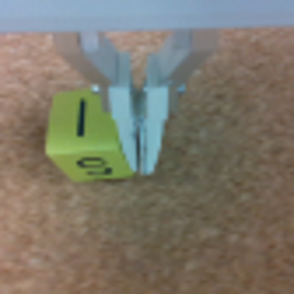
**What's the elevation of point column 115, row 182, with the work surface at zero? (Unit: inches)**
Measured up from the work surface, point column 115, row 182 is at 0.0 inches.

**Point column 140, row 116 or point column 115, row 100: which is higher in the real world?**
The one that's higher is point column 115, row 100.

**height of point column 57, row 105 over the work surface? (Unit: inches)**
Point column 57, row 105 is 0.9 inches above the work surface.

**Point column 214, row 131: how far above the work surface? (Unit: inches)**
Relative to the work surface, the height of point column 214, row 131 is 0.0 inches.

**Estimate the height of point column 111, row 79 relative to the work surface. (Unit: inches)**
Point column 111, row 79 is 2.7 inches above the work surface.

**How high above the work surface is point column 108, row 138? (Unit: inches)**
Measured up from the work surface, point column 108, row 138 is at 1.0 inches.

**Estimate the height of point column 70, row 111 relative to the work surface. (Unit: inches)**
Relative to the work surface, the height of point column 70, row 111 is 1.0 inches.

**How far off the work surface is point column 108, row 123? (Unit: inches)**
Measured up from the work surface, point column 108, row 123 is at 1.1 inches.

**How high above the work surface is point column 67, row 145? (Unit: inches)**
Point column 67, row 145 is 0.9 inches above the work surface.

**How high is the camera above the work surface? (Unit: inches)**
The lens's height over the work surface is 7.3 inches.

